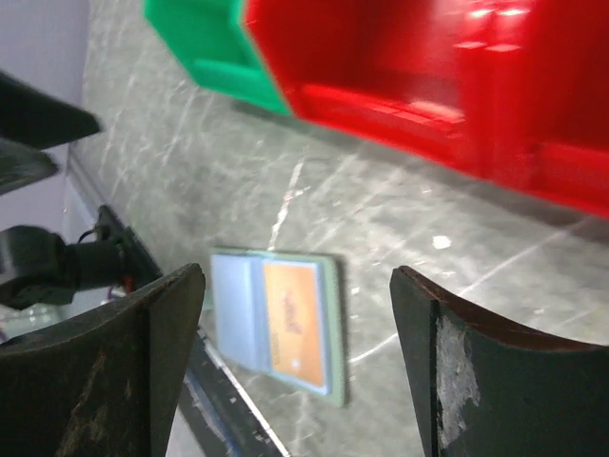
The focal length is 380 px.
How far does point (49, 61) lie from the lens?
563 mm

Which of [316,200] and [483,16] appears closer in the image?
[483,16]

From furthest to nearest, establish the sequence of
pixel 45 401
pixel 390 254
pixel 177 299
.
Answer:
1. pixel 390 254
2. pixel 177 299
3. pixel 45 401

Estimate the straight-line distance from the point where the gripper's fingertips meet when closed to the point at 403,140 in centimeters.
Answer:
7.7

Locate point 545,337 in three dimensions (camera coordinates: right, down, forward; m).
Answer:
(0.046, 0.022, 0.073)

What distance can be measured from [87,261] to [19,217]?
351mm

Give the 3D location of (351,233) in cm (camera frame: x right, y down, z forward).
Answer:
(2.6, 0.5, 24.3)

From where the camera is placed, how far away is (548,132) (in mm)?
135

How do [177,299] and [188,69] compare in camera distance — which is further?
[188,69]

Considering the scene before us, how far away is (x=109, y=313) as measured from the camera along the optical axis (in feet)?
0.299

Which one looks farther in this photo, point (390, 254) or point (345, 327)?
point (345, 327)

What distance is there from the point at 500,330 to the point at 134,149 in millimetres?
489

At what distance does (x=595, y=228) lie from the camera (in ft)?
0.508

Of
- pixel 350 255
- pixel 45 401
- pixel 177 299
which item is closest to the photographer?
pixel 45 401

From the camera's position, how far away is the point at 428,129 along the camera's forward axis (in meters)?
0.155

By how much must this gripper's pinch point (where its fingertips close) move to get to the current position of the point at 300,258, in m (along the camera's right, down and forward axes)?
(-0.005, 0.007, 0.129)

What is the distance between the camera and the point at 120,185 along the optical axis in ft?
1.690

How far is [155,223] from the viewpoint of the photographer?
44.6cm

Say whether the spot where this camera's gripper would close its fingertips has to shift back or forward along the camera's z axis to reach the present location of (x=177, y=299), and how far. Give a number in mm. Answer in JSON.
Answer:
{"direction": "back", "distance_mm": 39}

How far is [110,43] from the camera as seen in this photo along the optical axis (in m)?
0.500

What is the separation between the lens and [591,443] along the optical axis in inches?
1.66

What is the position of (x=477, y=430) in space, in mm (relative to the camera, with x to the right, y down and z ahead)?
(30, 37, 67)

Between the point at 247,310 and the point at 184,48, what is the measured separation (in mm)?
208

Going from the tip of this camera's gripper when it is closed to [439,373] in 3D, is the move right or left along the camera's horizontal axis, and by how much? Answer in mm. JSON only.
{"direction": "right", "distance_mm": 30}

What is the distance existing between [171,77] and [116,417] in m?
0.389

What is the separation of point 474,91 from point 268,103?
14.8cm

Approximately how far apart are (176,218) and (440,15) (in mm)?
321
